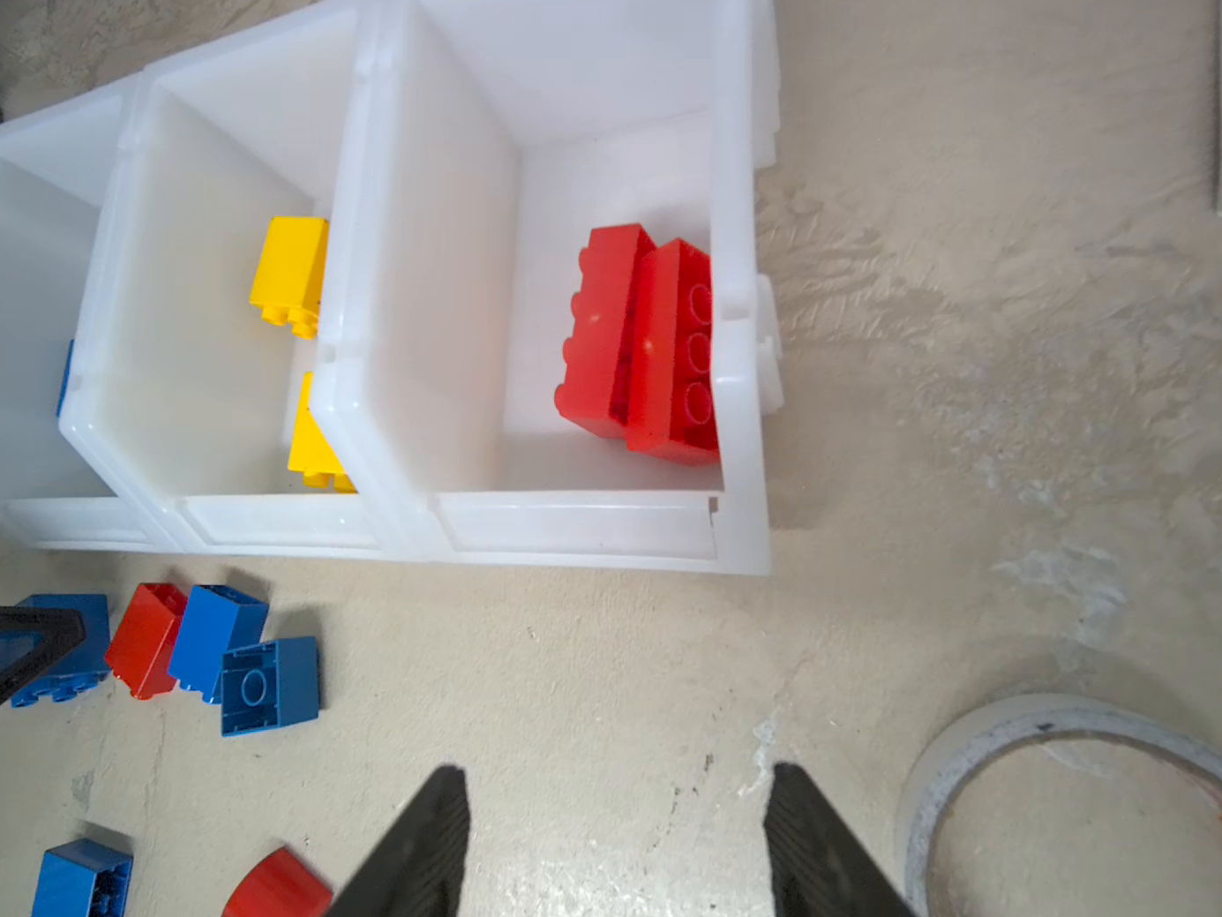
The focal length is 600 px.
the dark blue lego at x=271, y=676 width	4.1 cm
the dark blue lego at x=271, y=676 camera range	24.5 cm
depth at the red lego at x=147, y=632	27.9 cm
